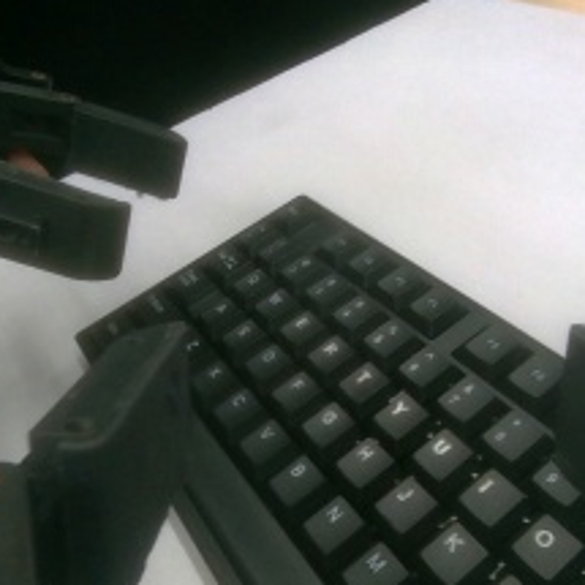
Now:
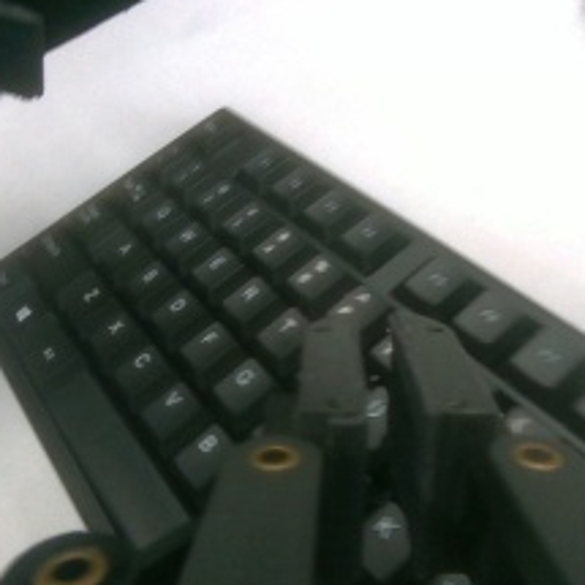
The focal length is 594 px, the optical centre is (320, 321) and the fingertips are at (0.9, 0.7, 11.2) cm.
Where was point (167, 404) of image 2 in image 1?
[261, 437]
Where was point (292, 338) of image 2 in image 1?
[368, 388]
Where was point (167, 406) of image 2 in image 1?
[261, 439]
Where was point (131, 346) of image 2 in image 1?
[228, 389]
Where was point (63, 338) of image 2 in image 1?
[169, 380]
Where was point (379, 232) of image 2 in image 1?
[441, 303]
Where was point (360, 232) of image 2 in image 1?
[425, 302]
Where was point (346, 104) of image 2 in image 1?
[406, 196]
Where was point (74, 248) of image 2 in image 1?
[176, 306]
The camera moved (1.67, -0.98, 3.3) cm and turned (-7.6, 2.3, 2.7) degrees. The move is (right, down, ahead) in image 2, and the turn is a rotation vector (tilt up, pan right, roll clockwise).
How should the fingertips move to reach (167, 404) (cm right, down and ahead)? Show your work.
In image 1: (261, 437)
Lens distortion: small
With the camera's turn undone = (261, 437) rotated by (7.6, -2.3, -2.7) degrees = (242, 360)
Parallax in x = 242 − 167 = 75 px
Pixels from centre = 242 − 320 = -78 px
Depth = (focal length × move right − pixels from centre × move ahead) ÷ parallax = (594 × 1.67 − (-78) × 3.3) ÷ 75 = (991.98 − (-257.4)) ÷ 75 = 1249.38 ÷ 75 = 16.7 cm
Right of the camera = (x − centre x) × depth ÷ focal length = (167 − 320) × 16.7 ÷ 594 = -4.3 cm
Down from the camera = (y − centre y) × depth ÷ focal length = (404 − 321) × 16.7 ÷ 594 = 2.3 cm
Offset = (right, down, depth) − fingertips = (-4.3, 2.3, 16.7) − (0.9, 0.7, 11.2) = (-5.2, 1.6, 5.5) cm
Would the fingertips close on that exact spot? no
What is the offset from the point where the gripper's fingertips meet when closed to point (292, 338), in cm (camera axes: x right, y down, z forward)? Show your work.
In image 1: (368, 388)
Lens distortion: small
With the camera's turn undone = (368, 388) rotated by (7.6, -2.3, -2.7) degrees = (345, 307)
Parallax in x = 345 − 292 = 53 px
Pixels from centre = 345 − 320 = 25 px
Depth = (focal length × move right − pixels from centre × move ahead) ÷ parallax = (594 × 1.67 − 25 × 3.3) ÷ 53 = (991.98 − 82.5) ÷ 53 = 909.48 ÷ 53 = 17.2 cm
Right of the camera = (x − centre x) × depth ÷ focal length = (292 − 320) × 17.2 ÷ 594 = -0.8 cm
Down from the camera = (y − centre y) × depth ÷ focal length = (338 − 321) × 17.2 ÷ 594 = 0.5 cm
Offset = (right, down, depth) − fingertips = (-0.8, 0.5, 17.2) − (0.9, 0.7, 11.2) = (-1.7, -0.2, 6.0) cm
Would the fingertips close on that exact spot? no
